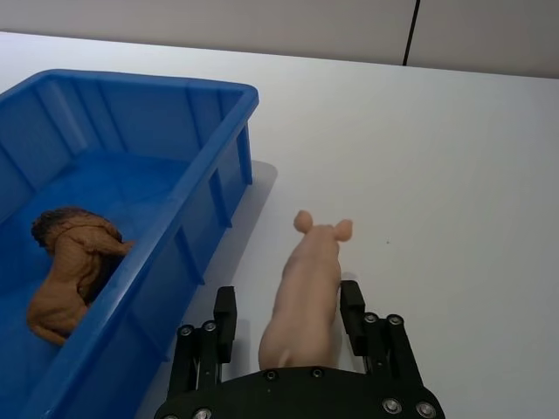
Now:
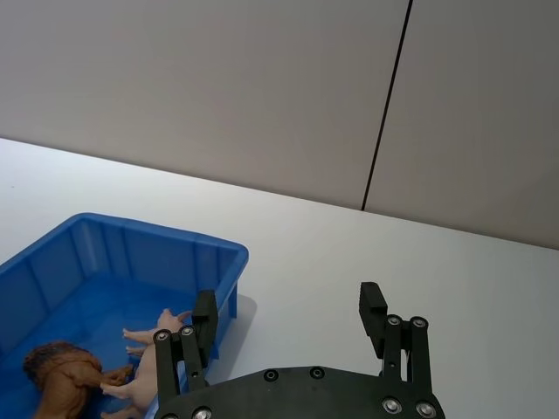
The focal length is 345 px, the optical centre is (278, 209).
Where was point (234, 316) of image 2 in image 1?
[249, 182]
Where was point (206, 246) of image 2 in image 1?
[203, 91]
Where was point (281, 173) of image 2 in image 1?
[300, 28]
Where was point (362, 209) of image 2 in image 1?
[404, 64]
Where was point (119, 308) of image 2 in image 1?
[113, 183]
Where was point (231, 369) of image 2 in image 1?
[248, 238]
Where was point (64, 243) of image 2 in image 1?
[31, 107]
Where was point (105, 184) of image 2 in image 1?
[95, 65]
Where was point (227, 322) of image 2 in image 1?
[241, 186]
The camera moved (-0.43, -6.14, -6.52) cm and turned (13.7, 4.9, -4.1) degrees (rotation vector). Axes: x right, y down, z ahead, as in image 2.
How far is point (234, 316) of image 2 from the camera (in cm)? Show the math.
Match in image 1: (249, 182)
Lens distortion: small
Without the rotation = (249, 182) rotated by (-13.7, -4.9, 4.1) degrees = (218, 262)
Shift in y = 262 − 316 = -54 px
Pixels from centre = 262 − 209 = 53 px
Depth = (focal length × move down − pixels from centre × move ahead) ÷ shift = (345 × (-6.14) − 53 × (-6.52)) ÷ (-54) = (-2118.3 − (-345.56)) ÷ (-54) = -1772.74 ÷ (-54) = 32.8 cm
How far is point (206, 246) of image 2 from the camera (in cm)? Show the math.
Match in image 1: (203, 91)
Lens distortion: small
Without the rotation = (203, 91) rotated by (-13.7, -4.9, 4.1) degrees = (182, 170)
Shift in y = 170 − 246 = -76 px
Pixels from centre = 170 − 209 = -39 px
Depth = (focal length × move down − pixels from centre × move ahead) ÷ shift = (345 × (-6.14) − (-39) × (-6.52)) ÷ (-76) = (-2118.3 − 254.28) ÷ (-76) = -2372.58 ÷ (-76) = 31.2 cm
